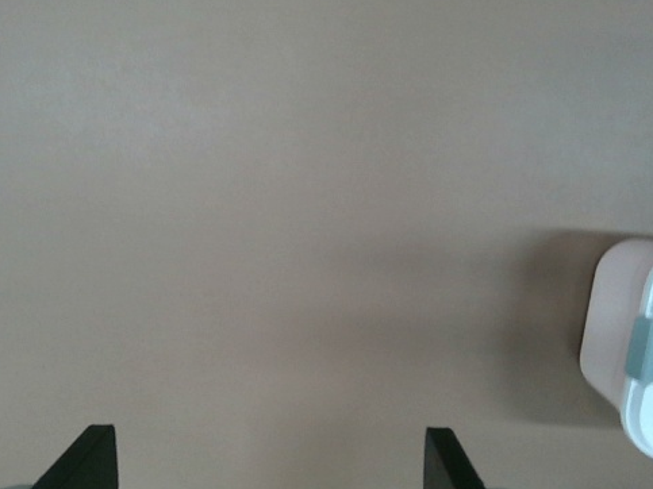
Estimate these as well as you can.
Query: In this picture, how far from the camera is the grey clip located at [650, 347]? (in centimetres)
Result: About 51.4 cm.
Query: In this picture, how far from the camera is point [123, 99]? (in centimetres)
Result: About 59.9 cm.
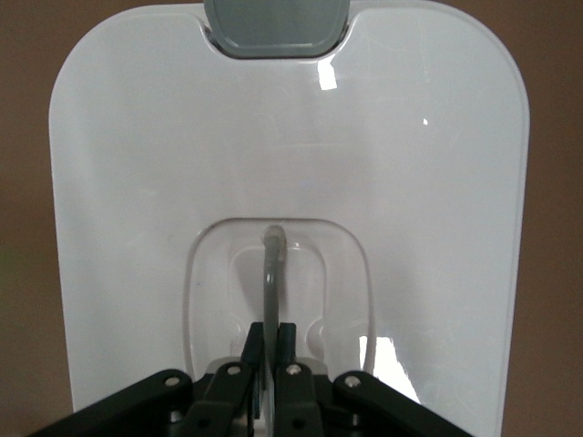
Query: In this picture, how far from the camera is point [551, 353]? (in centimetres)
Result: About 45.0 cm.
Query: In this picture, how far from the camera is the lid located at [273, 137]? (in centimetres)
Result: About 15.2 cm.
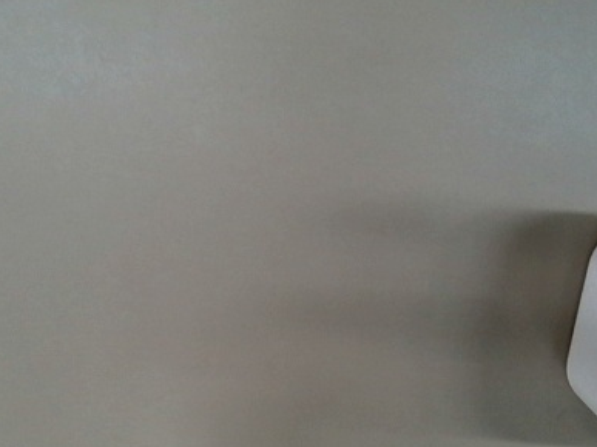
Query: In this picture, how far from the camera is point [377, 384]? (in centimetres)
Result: About 64.5 cm.
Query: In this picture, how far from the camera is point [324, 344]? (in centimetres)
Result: About 63.3 cm.
